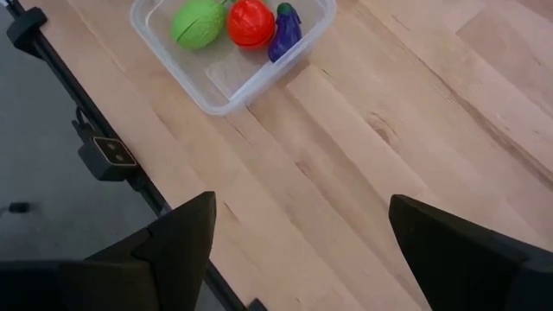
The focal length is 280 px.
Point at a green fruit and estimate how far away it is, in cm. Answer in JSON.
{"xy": [199, 21], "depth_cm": 31.1}
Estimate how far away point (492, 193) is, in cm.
28.9
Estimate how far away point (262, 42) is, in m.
0.32
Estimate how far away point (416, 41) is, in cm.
31.7
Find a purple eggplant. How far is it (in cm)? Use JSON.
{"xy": [287, 37], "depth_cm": 31.0}
